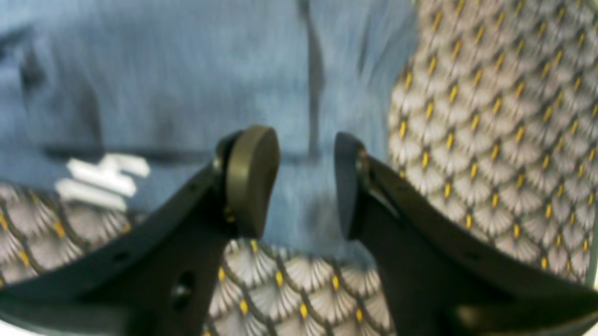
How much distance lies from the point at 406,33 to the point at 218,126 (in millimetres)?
164

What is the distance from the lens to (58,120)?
0.155 meters

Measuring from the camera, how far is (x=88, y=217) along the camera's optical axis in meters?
0.152

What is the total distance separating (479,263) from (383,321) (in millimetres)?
151

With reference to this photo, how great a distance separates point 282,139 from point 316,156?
0.026 metres

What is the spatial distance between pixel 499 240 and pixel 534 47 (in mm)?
176

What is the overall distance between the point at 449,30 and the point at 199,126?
214 mm

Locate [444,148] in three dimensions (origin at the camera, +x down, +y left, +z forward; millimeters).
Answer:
(-16, -112, 196)

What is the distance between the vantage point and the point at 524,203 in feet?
0.665

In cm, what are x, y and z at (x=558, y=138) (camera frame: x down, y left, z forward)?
(-2.6, -22.2, 21.6)

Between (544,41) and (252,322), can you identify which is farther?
(544,41)

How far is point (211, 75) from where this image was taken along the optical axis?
0.173m

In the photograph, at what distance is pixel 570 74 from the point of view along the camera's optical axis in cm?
23.0

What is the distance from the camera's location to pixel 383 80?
0.195 meters

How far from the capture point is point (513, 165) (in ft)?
0.672

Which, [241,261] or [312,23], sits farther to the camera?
[312,23]

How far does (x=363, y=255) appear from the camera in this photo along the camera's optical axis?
17.6cm

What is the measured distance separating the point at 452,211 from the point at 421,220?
0.494 ft

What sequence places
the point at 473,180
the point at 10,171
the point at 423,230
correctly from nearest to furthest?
the point at 423,230 < the point at 10,171 < the point at 473,180

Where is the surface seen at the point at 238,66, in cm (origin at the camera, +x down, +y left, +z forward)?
(-7.1, 4.3, 17.7)

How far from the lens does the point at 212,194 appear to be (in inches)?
3.21

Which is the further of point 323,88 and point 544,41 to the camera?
point 544,41

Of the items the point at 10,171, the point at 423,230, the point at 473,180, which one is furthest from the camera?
the point at 473,180
